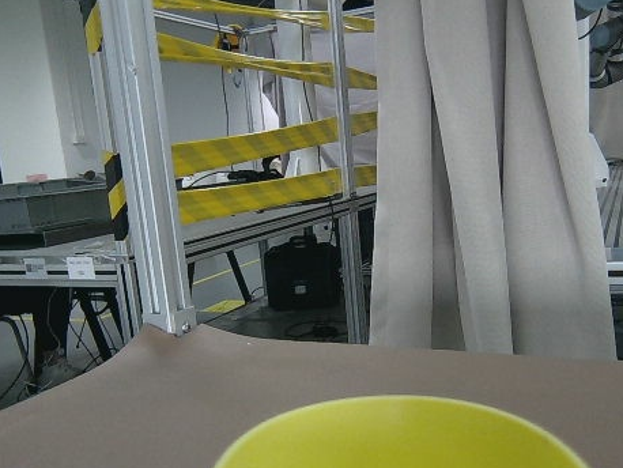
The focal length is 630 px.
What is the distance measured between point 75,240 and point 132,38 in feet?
4.335

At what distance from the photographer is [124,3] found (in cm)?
49.4

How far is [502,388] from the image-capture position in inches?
14.62

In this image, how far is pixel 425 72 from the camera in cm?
92.6

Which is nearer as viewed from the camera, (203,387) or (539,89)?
(203,387)

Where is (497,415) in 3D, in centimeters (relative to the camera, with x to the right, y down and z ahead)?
(3.7, 3.7, 12.4)

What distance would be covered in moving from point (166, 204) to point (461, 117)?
20.31 inches

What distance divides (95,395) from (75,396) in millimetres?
14

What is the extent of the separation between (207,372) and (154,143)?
0.186 metres

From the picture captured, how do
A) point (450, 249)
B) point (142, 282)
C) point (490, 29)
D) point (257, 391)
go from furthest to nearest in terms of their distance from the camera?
point (450, 249)
point (490, 29)
point (142, 282)
point (257, 391)

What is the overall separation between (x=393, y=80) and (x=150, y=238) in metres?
0.548

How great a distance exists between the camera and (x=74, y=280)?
4.705ft

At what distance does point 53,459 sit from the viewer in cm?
34.2

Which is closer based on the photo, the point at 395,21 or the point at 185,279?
the point at 185,279

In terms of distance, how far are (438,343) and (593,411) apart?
2.198 ft

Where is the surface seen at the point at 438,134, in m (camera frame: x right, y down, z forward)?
(0.188, -0.148, 0.939)

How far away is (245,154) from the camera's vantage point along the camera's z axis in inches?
73.13

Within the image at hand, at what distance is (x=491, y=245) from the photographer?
35.09 inches

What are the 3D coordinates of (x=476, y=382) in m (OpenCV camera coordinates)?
(0.102, 0.092, 0.383)

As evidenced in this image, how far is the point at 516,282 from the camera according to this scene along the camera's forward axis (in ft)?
2.970

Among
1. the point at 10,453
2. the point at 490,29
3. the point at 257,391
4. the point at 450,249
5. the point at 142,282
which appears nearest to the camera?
the point at 10,453

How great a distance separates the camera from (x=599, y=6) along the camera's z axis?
1198 mm

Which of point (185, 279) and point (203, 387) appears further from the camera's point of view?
point (185, 279)
